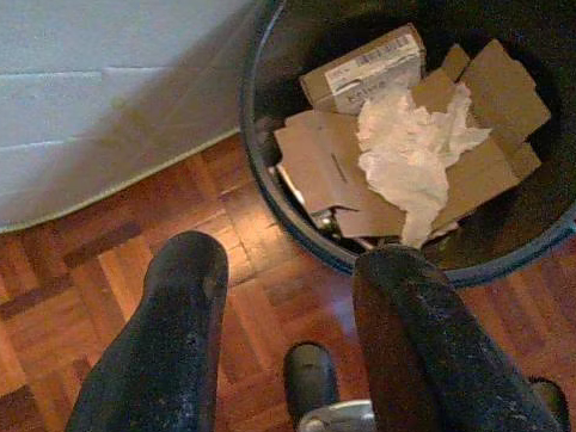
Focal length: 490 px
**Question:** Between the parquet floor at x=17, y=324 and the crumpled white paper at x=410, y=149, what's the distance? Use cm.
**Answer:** 57.6 cm

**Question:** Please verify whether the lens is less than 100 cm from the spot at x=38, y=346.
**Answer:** yes

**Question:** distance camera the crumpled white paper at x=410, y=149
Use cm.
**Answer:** 49.7 cm

